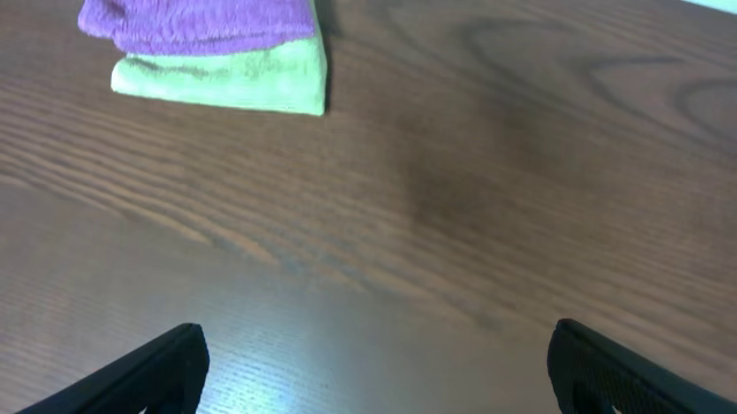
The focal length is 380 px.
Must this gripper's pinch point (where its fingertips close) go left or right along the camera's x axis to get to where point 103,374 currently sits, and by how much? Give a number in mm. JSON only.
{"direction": "left", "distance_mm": 48}

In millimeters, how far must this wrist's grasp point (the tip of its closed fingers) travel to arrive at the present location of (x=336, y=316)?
209

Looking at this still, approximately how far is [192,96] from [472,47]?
0.251 metres

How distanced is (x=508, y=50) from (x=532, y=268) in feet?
0.667

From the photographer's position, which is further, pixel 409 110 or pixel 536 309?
pixel 409 110

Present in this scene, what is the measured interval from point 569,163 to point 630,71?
115 mm

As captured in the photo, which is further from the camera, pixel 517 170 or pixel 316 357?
pixel 517 170

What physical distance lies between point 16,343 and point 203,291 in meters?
0.145

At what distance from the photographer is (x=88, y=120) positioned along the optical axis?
1.070 feet

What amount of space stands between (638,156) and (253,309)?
0.356m

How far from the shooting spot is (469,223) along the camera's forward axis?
314mm

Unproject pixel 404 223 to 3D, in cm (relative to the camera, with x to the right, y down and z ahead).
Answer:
(2.8, 1.3, 31.3)

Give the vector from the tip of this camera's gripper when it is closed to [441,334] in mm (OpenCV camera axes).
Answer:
(56, 66, 199)

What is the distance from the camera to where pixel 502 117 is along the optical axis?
0.335 meters

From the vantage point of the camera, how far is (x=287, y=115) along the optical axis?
331 millimetres

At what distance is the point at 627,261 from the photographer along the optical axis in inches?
12.18

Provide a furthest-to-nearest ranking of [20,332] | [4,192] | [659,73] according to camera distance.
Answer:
[659,73] > [4,192] > [20,332]

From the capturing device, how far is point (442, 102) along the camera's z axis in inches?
13.25

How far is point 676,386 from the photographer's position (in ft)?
0.195

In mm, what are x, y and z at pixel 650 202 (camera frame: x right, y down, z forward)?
(241, -4, 320)

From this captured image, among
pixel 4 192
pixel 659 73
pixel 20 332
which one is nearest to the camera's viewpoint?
pixel 20 332

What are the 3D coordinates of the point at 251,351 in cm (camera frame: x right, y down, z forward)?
(-9.3, 11.1, 28.9)

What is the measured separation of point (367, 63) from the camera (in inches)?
13.52

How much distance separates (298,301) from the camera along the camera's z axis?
0.298 meters

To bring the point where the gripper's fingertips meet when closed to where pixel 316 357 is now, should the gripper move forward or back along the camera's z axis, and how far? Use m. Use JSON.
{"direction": "forward", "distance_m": 0.194}

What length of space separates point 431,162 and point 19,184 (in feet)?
1.149
